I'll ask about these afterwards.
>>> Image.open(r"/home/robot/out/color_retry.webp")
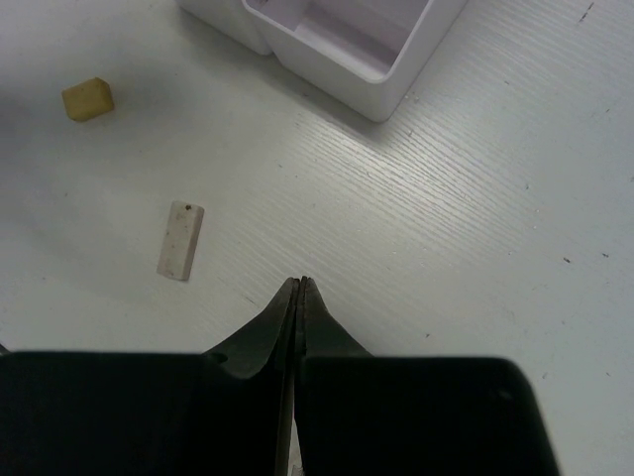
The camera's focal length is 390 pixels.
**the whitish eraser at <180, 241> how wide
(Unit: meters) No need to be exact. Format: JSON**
{"value_m": 0.02}

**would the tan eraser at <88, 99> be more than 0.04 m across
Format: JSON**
{"value": false}

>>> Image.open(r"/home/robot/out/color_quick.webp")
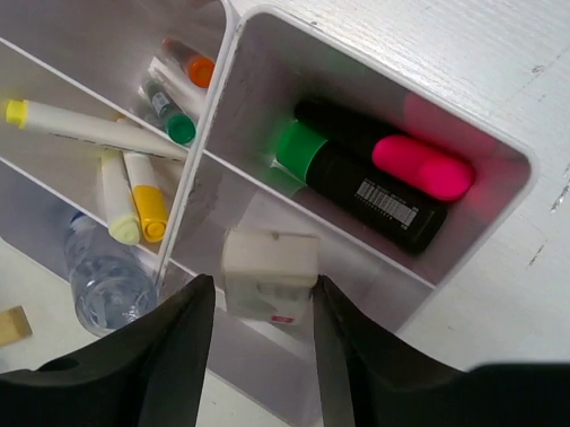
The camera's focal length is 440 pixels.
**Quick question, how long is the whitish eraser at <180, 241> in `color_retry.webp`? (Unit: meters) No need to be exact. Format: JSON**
{"value_m": 0.05}

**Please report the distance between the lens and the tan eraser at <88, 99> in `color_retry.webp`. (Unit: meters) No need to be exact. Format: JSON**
{"value_m": 0.29}

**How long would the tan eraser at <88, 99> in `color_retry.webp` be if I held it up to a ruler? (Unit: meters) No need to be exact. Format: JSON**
{"value_m": 0.04}

